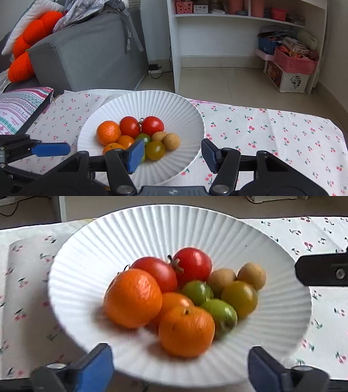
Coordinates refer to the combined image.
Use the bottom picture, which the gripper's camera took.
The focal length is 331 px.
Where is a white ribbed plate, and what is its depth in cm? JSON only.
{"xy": [84, 256], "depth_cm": 27.5}
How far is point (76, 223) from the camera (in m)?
0.370
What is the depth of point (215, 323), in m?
0.233
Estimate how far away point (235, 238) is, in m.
0.325
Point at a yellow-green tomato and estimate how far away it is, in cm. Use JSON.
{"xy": [240, 299], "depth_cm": 25.2}
